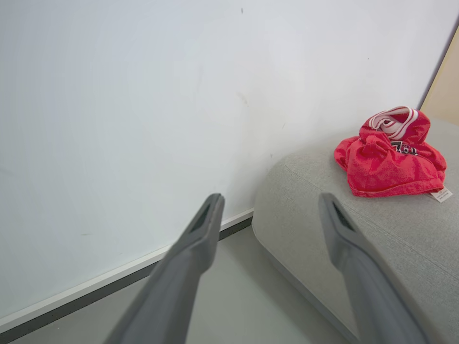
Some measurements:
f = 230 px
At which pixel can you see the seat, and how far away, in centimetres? <437, 249>, 35.0 centimeters
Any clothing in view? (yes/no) yes
